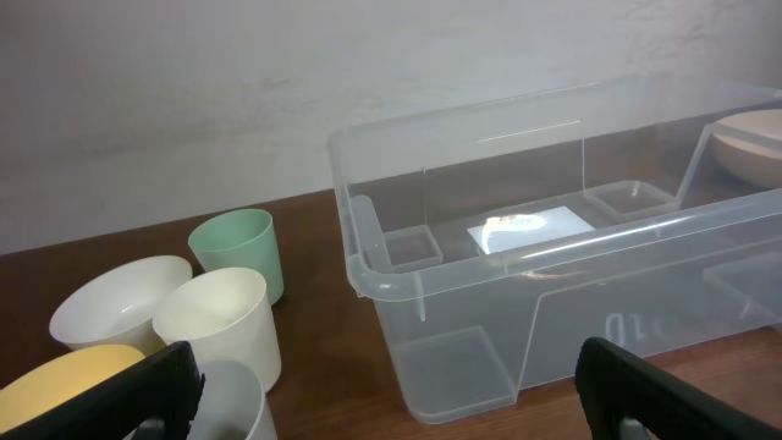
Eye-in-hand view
1. Should a centred tool travel away from or towards the right side of the frame to grab the white round bowl at [104, 313]?
Away from.
2. The yellow bowl at [69, 374] never gets reached by a sideways scan starting at the image centre if the scan goes which way, right or left?
Right.
3. Compared with the left side of the image, does the right side show more or less of the white round bowl at [104, 313]?
Less.
